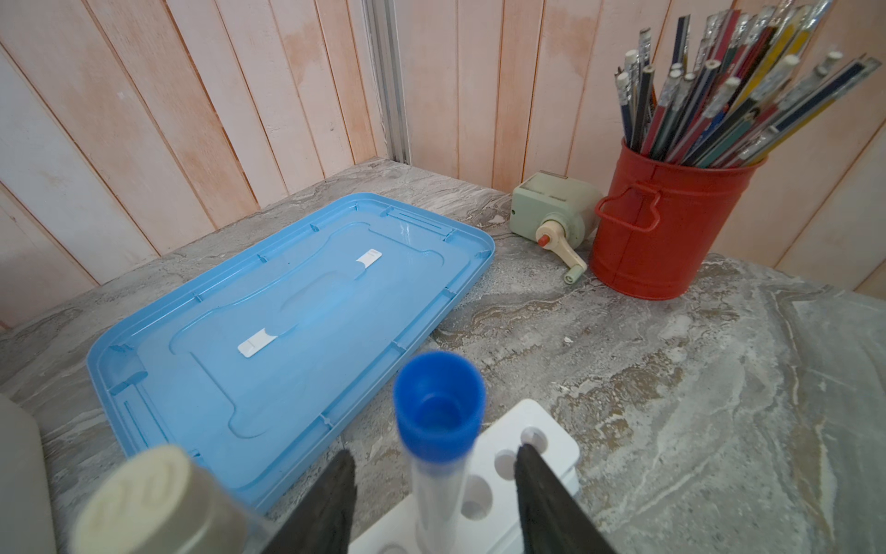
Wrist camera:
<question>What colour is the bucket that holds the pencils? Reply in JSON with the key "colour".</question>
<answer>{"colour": "red"}</answer>
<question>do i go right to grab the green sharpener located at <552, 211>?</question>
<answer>yes</answer>
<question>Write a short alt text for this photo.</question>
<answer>Robot gripper over a marbled worktop with craft and lab items</answer>
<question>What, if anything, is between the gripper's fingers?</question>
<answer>a clear tube with a blue top</answer>
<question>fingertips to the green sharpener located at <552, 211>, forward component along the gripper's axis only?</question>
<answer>Around 26.0 cm forward.</answer>
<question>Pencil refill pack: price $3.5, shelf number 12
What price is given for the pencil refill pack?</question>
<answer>$3.5</answer>
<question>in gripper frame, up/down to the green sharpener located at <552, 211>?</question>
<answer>Moving 0.7 cm up aligns it.</answer>
